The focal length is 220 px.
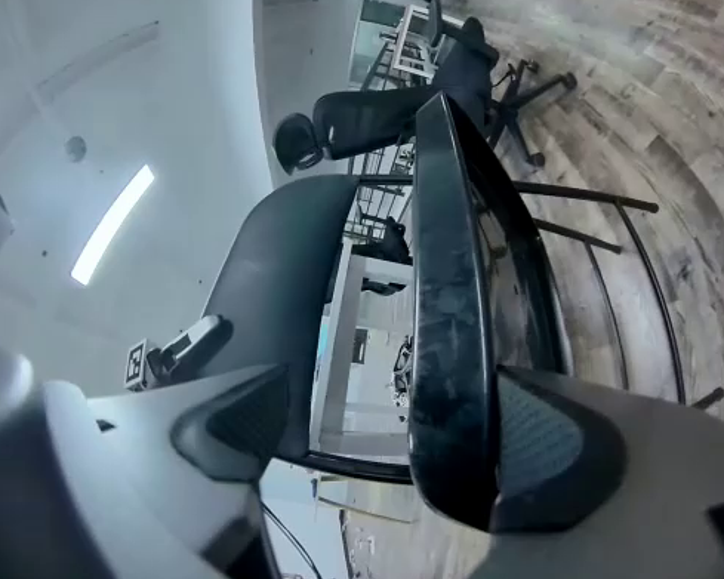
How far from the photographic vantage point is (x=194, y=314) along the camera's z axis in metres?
4.170

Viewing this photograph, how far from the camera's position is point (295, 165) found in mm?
755

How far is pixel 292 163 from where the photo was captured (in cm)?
74.0

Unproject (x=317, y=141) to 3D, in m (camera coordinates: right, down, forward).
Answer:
(-0.171, -0.533, 0.701)

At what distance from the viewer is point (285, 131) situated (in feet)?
2.043

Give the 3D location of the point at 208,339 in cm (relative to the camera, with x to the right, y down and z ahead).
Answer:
(-20.5, 7.1, 27.1)

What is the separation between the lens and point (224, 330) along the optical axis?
11.31 inches

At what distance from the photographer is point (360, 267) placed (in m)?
0.673

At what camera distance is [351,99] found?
0.537 metres

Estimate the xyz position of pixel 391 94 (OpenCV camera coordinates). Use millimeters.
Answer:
(86, -626, 553)

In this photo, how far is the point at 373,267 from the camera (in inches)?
27.65

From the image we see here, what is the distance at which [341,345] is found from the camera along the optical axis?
22.69 inches
